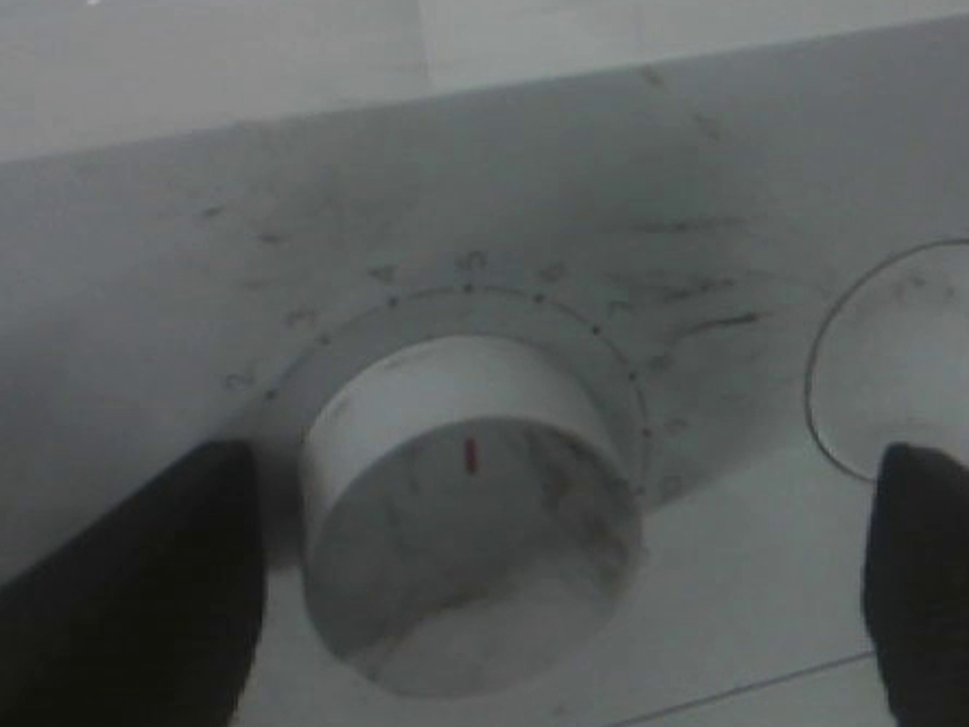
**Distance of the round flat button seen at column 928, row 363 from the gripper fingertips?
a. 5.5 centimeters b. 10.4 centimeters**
a.

